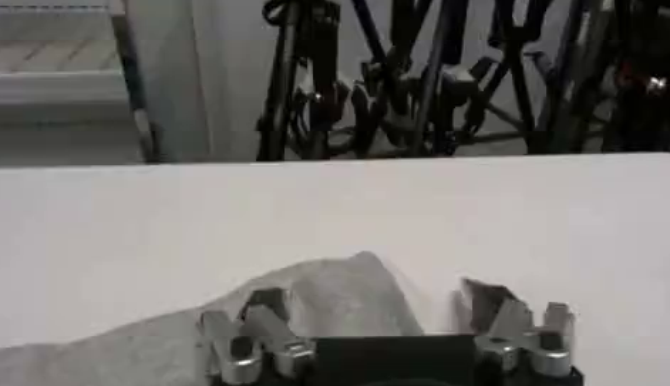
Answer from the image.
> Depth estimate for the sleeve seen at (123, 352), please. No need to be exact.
7 inches
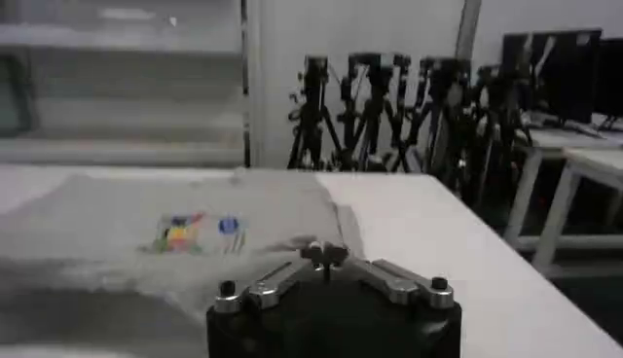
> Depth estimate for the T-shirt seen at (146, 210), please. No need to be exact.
23 inches
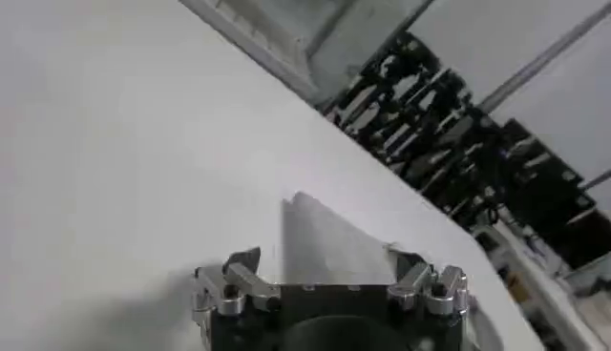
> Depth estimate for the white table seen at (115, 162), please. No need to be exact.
9 inches
